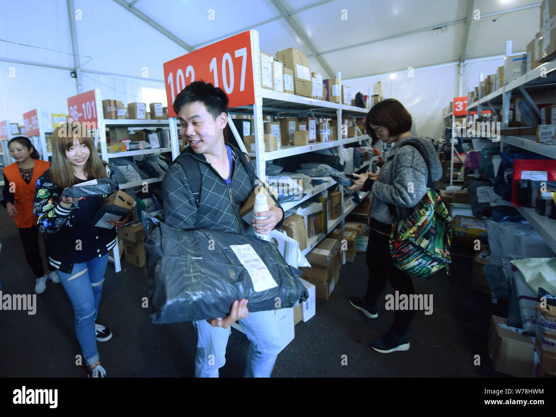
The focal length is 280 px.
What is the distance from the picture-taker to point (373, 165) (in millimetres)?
4607

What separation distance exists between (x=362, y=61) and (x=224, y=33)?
14.6 ft

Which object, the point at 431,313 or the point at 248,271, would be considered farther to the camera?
the point at 431,313

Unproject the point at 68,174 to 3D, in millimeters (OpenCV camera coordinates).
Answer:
(-1149, -188, 1563)

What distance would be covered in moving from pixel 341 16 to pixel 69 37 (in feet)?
22.6

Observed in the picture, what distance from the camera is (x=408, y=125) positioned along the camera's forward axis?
5.72ft

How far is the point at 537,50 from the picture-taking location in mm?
1717

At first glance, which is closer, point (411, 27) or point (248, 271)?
point (248, 271)

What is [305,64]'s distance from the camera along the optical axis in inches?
93.6

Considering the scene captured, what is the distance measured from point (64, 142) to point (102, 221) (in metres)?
0.49

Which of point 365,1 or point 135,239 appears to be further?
point 365,1

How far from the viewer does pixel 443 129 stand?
9532 millimetres

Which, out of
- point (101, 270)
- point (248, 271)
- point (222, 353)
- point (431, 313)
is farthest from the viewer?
point (431, 313)

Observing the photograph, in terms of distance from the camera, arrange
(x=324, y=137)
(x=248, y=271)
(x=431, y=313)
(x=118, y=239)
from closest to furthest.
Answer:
1. (x=248, y=271)
2. (x=431, y=313)
3. (x=324, y=137)
4. (x=118, y=239)

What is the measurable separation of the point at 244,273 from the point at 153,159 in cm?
360

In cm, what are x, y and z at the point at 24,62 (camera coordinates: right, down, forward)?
(-598, -345, 671)

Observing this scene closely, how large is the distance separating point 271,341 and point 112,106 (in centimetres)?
335

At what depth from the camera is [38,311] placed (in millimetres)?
2563

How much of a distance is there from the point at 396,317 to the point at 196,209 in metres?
1.51

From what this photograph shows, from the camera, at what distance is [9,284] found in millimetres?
3066

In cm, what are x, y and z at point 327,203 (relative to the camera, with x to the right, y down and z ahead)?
(48, -5, 277)

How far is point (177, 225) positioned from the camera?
1078 millimetres

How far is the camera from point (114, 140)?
387 centimetres
